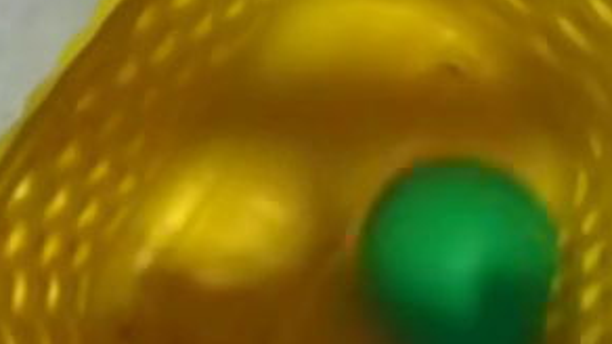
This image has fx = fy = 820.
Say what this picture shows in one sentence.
A blurry close-up of a smooth, rounded green object against a shiny yellow surface with a bumpy, dimpled texture at the sides.
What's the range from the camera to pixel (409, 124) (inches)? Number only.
11.6
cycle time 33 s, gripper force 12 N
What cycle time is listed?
33 s
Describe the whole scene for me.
A glossy yellow or golden surface fills most of the view, with rows of small raised or dimpled highlights along the left and right sides. A smooth, round green object sits at the lower right, and a bit of pale grey background shows in the top-left corner. The image is quite blurry.
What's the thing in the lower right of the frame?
It's a smooth, rounded green object, possibly a ball or a piece of fruit.
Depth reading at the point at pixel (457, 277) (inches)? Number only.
9.2
